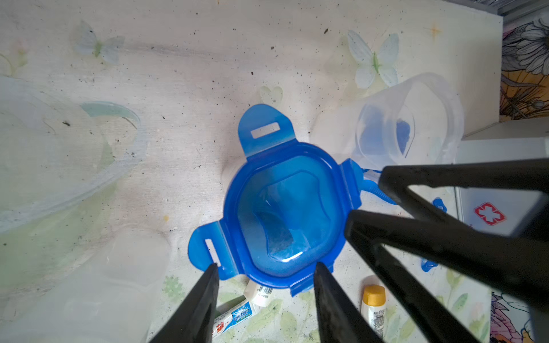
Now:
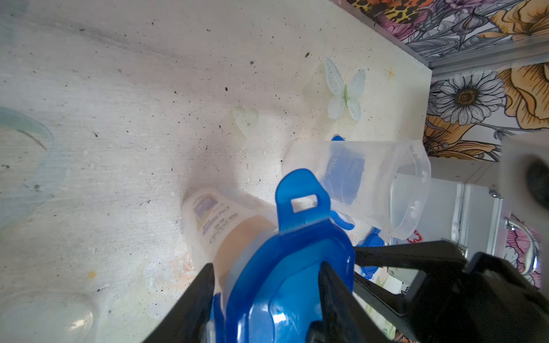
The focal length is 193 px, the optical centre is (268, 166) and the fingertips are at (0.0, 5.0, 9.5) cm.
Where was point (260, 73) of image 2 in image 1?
[280, 56]
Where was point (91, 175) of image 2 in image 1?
[162, 146]
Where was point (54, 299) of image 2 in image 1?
[145, 232]
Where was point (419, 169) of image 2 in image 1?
[451, 111]
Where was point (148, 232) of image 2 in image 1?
[200, 190]
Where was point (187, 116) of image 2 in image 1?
[223, 98]
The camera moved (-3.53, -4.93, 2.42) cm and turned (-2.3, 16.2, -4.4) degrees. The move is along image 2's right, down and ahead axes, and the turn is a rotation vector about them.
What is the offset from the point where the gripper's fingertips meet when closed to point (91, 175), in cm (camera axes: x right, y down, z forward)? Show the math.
Same point in image 1: (162, 146)
Lens distortion: small
Corrected for the turn = (162, 146) rotated by (2.3, -16.2, 4.4) degrees = (77, 120)
Shift in y = 120 - 175 = -55 px
Pixels from centre = 120 - 166 = -46 px
Depth = (focal length * move down - pixels from centre * move ahead) / shift = (193 * (-4.93) - (-46) * 2.42) / (-55) = (-951.49 - (-111.32)) / (-55) = -840.17 / (-55) = 15.3 cm
Right of the camera = (x - centre x) * depth / focal length = (91 - 268) * 15.3 / 193 = -14.0 cm
Down from the camera = (y - centre y) * depth / focal length = (175 - 166) * 15.3 / 193 = 0.7 cm
Offset = (right, down, depth) - fingertips = (-14.0, 0.7, 15.3) - (0.0, 5.0, 9.5) = (-14.0, -4.3, 5.8) cm
Would closing now pinch that exact spot? no
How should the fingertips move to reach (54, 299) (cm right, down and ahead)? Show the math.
Same point in image 1: (145, 232)
Lens distortion: small
Corrected for the turn = (145, 232) rotated by (2.3, -16.2, 4.4) degrees = (45, 226)
Shift in y = 226 - 299 = -73 px
Pixels from centre = 226 - 166 = 60 px
Depth = (focal length * move down - pixels from centre * move ahead) / shift = (193 * (-4.93) - 60 * 2.42) / (-73) = (-951.49 - 145.2) / (-73) = -1096.69 / (-73) = 15.0 cm
Right of the camera: about -16.7 cm
Down from the camera: about 9.7 cm
Offset = (right, down, depth) - fingertips = (-16.7, 9.7, 15.0) - (0.0, 5.0, 9.5) = (-16.7, 4.7, 5.5) cm
Would closing now pinch that exact spot? no
